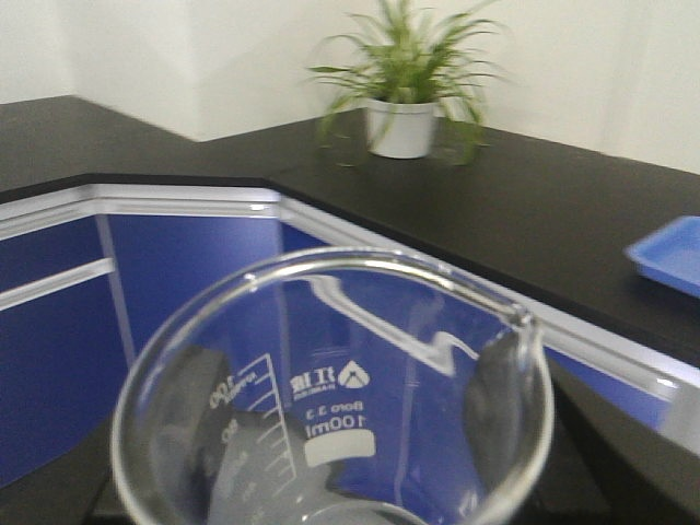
The spot at pixel <24, 223> is at a depth of 1.06 meters.
The spot at pixel <271, 386> is at a depth of 0.12 meters.
The spot at pixel <97, 387> is at a depth of 1.28 meters.
The spot at pixel <89, 270> is at a depth of 1.18 meters.
The spot at pixel <308, 73> is at a depth of 1.55 meters.
The spot at pixel <28, 79> is at a depth of 1.70 meters.
The spot at pixel <664, 92> appears at a camera distance of 1.25 meters.
